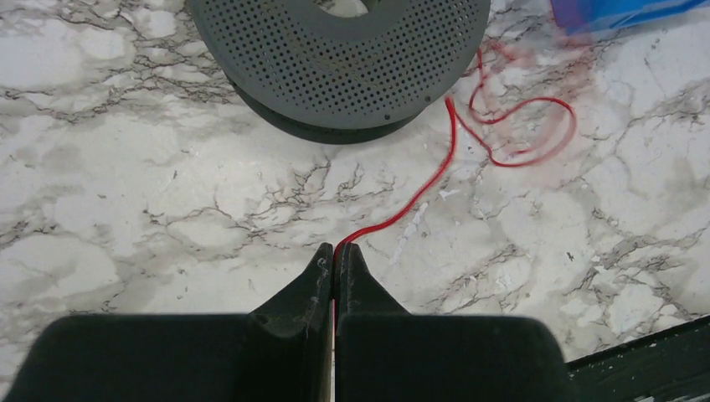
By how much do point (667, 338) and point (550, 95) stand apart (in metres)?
0.255

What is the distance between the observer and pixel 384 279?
30.2 cm

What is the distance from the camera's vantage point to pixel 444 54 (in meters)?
0.238

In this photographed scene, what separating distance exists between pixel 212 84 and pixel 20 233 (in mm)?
178

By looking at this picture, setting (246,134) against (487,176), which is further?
(487,176)

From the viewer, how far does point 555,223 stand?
0.322 meters

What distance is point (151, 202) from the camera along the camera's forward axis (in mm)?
277

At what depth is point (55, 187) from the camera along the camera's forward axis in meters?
0.268

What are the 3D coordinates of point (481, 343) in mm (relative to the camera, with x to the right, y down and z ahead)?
(11, 12, 32)

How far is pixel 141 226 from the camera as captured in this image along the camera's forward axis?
276mm

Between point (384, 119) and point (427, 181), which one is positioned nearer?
point (384, 119)

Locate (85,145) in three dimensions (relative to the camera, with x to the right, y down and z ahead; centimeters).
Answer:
(-20.6, -4.5, 27.1)

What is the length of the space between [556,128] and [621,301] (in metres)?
0.172

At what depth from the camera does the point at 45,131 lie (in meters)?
0.267

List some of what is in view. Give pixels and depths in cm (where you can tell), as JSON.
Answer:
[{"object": "black perforated spool", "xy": [335, 59], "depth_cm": 22.9}, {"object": "thin red cable", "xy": [435, 179]}]

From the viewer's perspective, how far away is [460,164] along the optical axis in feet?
1.018

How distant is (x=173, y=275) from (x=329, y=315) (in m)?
0.244

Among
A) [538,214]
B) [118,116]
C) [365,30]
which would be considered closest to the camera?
[365,30]
